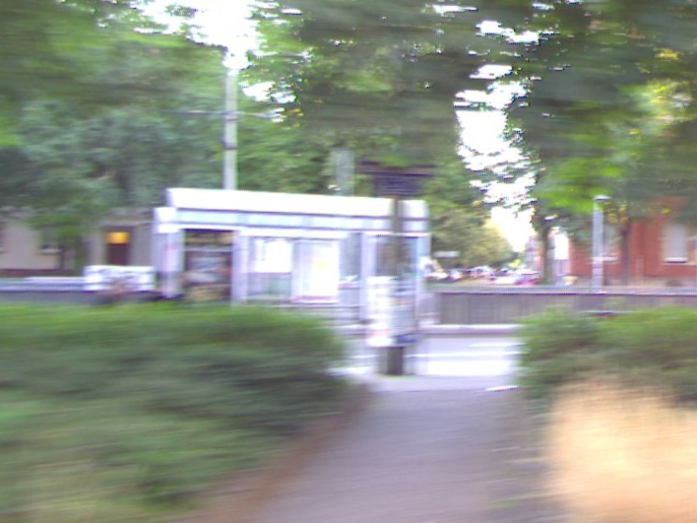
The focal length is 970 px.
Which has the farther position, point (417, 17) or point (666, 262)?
point (666, 262)

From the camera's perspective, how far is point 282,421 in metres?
7.52

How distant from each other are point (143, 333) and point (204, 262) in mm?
12318

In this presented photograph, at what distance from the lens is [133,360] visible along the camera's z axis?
26.0ft

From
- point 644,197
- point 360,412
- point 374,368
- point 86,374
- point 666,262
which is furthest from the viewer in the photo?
point 666,262

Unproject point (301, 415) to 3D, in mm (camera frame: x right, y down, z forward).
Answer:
(-336, 1152, 7901)

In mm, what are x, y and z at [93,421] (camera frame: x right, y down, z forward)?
(-1443, 899, 6253)

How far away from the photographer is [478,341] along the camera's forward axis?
19.7m

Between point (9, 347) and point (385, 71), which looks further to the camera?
point (9, 347)

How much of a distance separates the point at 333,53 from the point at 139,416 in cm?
250

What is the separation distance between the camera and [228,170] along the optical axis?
4378 cm

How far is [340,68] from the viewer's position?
17.7ft

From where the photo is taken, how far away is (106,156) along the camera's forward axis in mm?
42559

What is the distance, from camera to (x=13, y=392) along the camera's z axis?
22.2 ft

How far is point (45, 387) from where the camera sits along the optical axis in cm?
687

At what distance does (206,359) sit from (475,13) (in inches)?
134

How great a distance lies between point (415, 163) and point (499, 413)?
13.9 ft

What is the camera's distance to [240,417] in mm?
7168

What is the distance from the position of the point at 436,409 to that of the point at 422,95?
436 cm

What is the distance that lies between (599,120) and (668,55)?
156 inches

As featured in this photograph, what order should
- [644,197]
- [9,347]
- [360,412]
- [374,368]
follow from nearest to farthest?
[644,197]
[9,347]
[360,412]
[374,368]

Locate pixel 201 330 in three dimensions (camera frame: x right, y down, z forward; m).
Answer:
(-1.21, 0.57, 8.94)

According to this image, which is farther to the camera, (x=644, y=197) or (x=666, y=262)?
(x=666, y=262)
